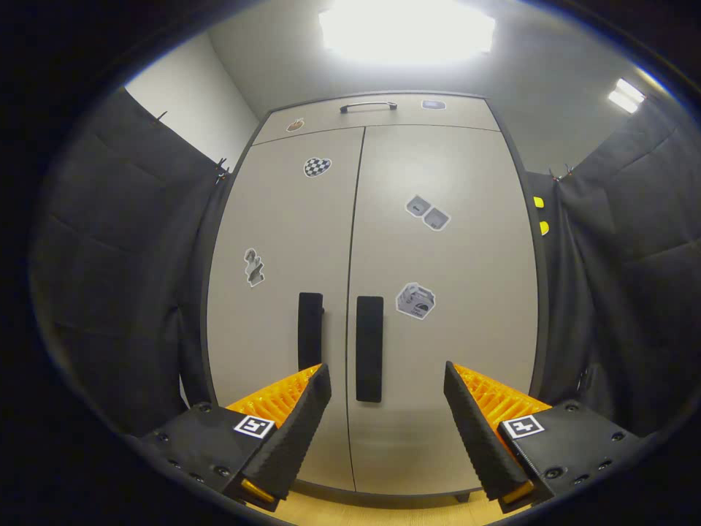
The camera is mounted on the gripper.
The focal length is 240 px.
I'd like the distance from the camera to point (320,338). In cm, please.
27.2
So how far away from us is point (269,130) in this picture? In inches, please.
16.9
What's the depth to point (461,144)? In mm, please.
307
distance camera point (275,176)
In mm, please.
377
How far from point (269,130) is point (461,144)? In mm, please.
402
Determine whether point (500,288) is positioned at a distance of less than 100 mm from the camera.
No.
